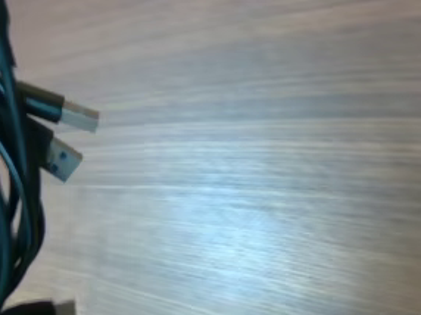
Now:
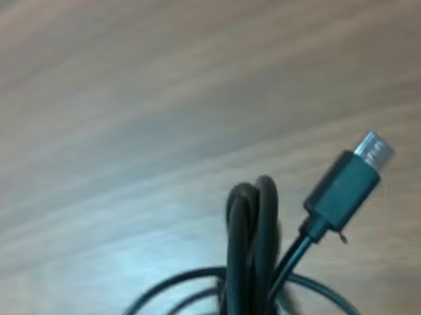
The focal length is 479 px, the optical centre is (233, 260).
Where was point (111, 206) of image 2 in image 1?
[182, 141]
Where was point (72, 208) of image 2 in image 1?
[140, 130]
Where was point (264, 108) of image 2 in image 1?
[407, 71]
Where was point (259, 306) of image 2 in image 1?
on the gripper
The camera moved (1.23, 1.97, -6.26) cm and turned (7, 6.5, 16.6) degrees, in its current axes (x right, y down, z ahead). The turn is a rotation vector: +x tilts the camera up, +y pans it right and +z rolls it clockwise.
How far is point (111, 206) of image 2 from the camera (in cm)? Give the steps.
In image 1: (182, 141)
Lens distortion: small
With the camera's turn undone = (182, 141) rotated by (-7, -6.5, -16.6) degrees = (105, 226)
Disparity in y = 226 - 206 = 20 px
Pixels from centre = 226 - 260 = -34 px
Depth = (focal length * move down - pixels from centre * move ahead) / disparity = (479 * 1.97 - (-34) * (-6.26)) / 20 = (943.63 - 212.84) / 20 = 730.79 / 20 = 36.5 cm
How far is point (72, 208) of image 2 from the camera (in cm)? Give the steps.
In image 1: (140, 130)
Lens distortion: small
With the camera's turn undone = (140, 130) rotated by (-7, -6.5, -16.6) degrees = (60, 227)
Disparity in y = 227 - 208 = 19 px
Pixels from centre = 227 - 260 = -33 px
Depth = (focal length * move down - pixels from centre * move ahead) / disparity = (479 * 1.97 - (-33) * (-6.26)) / 19 = (943.63 - 206.58) / 19 = 737.05 / 19 = 38.8 cm
